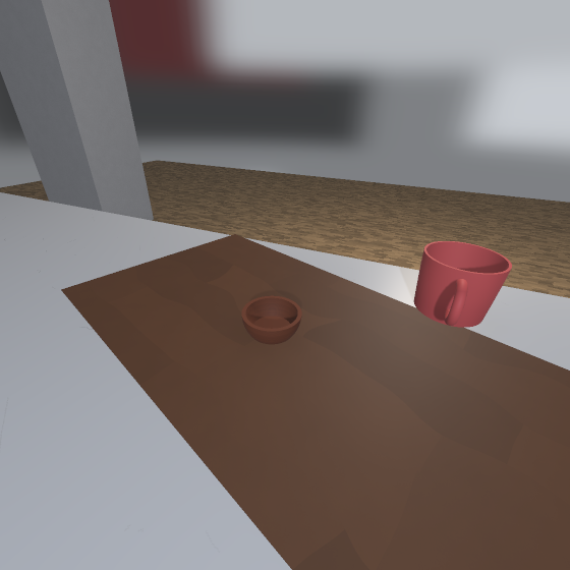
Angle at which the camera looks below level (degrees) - 30 degrees
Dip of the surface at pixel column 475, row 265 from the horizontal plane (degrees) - 86 degrees
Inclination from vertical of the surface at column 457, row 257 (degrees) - 3 degrees
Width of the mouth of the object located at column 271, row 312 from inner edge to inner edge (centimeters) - 5 cm
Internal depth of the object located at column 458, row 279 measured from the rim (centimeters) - 6 cm
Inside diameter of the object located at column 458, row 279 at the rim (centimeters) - 8 cm
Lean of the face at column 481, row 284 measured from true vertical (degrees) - 3 degrees
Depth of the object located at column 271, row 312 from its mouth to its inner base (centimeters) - 2 cm
